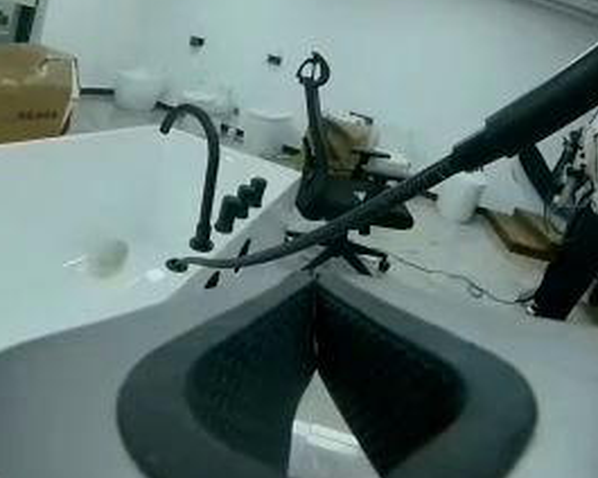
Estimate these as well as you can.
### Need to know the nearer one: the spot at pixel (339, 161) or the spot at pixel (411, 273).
spot at pixel (411, 273)

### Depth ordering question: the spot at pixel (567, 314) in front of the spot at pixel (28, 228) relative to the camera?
no

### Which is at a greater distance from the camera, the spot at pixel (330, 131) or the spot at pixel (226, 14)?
spot at pixel (226, 14)

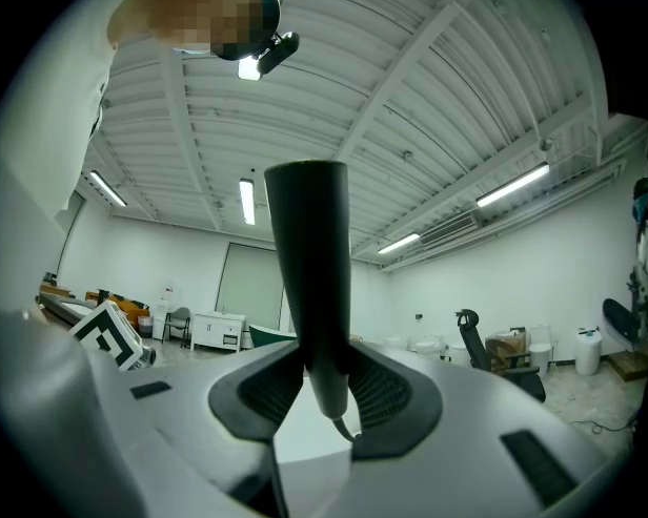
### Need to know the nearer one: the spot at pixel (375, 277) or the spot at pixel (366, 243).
spot at pixel (366, 243)

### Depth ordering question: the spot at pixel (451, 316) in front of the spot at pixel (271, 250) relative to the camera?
yes

